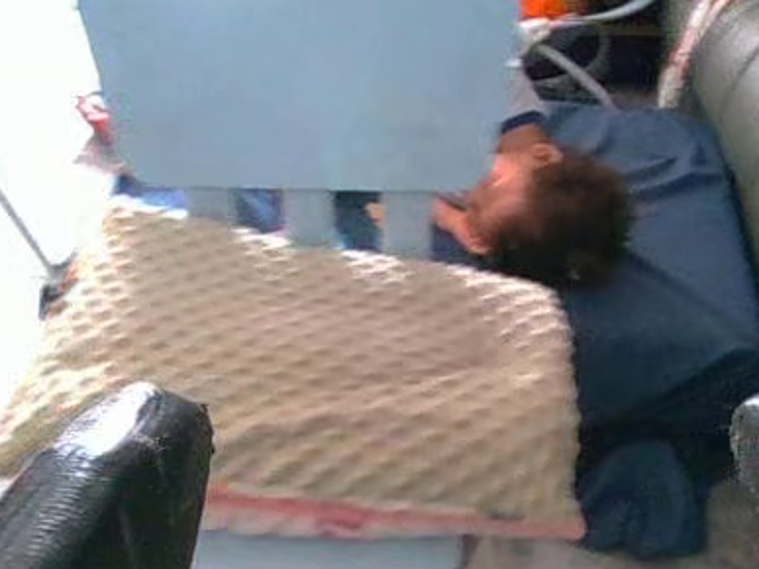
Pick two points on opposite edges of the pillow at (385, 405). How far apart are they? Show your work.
True span ≈ 41.2 cm
Endpoints: (42, 341), (576, 441)
Apparent span = √((576 - 42)² + (441 - 341)²) = 543 px
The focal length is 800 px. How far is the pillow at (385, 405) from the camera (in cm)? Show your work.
Distance from the camera = focal length × true span / apparent span = 800 × 41.2 / 543 = 60.7 cm
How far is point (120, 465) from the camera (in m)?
0.075
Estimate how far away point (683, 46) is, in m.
1.281
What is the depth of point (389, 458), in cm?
55.3
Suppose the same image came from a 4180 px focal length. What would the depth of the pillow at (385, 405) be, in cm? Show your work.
Distance from the camera = focal length × true span / apparent span = 4180 × 41.2 / 543 = 317.2 cm
